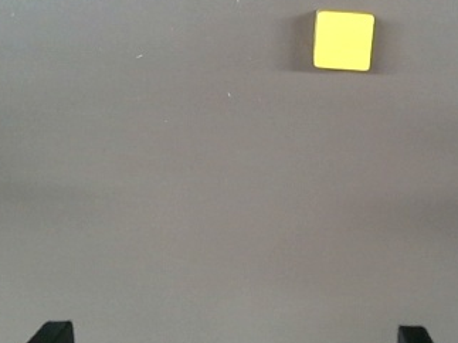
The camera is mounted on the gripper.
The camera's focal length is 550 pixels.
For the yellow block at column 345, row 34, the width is 2.0 in.
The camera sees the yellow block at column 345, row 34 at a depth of 19.2 in.
